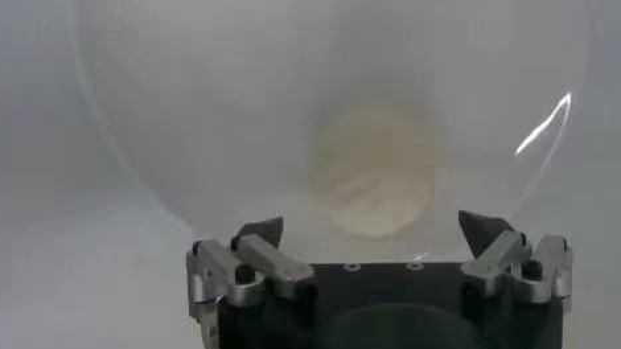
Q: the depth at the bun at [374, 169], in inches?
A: 11.2
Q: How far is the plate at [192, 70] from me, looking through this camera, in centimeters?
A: 25.1
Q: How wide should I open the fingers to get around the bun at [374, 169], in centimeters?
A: 8.2
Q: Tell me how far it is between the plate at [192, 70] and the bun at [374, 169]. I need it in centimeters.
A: 12.7
